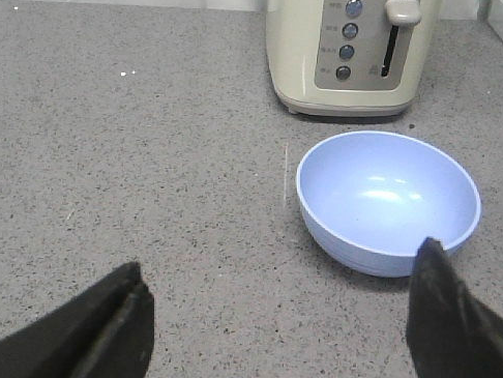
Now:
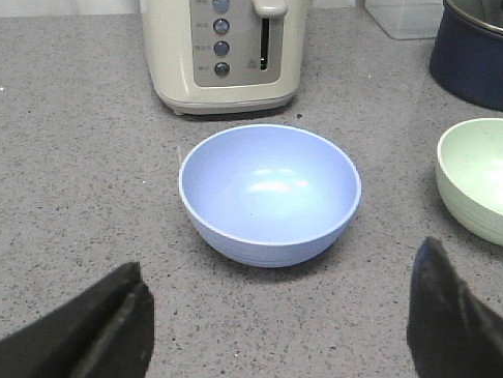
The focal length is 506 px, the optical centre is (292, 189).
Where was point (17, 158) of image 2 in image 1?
[144, 139]
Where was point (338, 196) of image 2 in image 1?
[453, 213]
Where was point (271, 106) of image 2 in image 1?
[386, 113]
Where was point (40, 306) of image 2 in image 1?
[157, 279]
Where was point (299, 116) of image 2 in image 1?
[412, 126]
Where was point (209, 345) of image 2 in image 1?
[310, 343]
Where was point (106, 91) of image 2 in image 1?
[226, 84]
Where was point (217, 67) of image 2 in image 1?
[339, 71]
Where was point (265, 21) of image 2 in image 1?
[394, 28]
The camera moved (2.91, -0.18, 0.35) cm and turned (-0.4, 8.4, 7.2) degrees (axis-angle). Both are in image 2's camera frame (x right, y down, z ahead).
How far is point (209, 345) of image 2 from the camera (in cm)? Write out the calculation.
Same point in image 1: (310, 343)
Lens distortion: small
Corrected for the turn = (310, 343) rotated by (0.4, -8.4, -7.2) degrees = (255, 341)
Parallax in x = 255 - 209 = 46 px
Pixels from centre = 255 - 292 = -37 px
Depth = (focal length * move right - pixels from centre * move ahead) / parallax = (506 * 2.91 - (-37) * 0.35) / 46 = (1472.46 - (-12.95)) / 46 = 1485.41 / 46 = 32.3 cm
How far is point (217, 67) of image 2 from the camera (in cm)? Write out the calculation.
Same point in image 1: (339, 71)
Lens distortion: small
Corrected for the turn = (339, 71) rotated by (0.4, -8.4, -7.2) degrees = (249, 67)
Parallax in x = 249 - 217 = 32 px
Pixels from centre = 249 - 292 = -43 px
Depth = (focal length * move right - pixels from centre * move ahead) / parallax = (506 * 2.91 - (-43) * 0.35) / 32 = (1472.46 - (-15.05)) / 32 = 1487.51 / 32 = 46.5 cm
